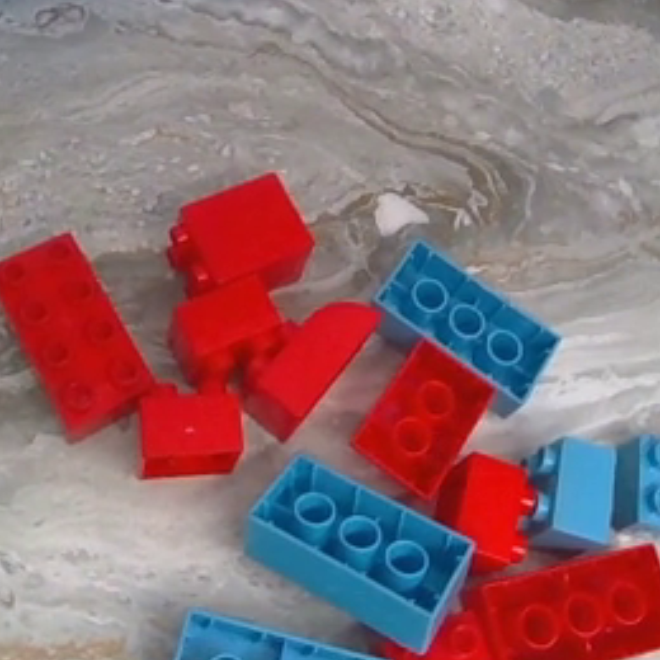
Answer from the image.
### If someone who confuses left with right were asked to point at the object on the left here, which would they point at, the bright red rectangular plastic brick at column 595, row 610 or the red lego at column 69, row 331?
the bright red rectangular plastic brick

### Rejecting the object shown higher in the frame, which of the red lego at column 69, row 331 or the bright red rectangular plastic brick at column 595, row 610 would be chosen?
the bright red rectangular plastic brick

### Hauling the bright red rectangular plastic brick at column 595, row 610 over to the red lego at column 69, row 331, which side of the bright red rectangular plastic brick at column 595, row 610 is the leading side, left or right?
left

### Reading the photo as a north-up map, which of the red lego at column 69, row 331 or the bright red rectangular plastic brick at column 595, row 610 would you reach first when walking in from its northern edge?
the red lego

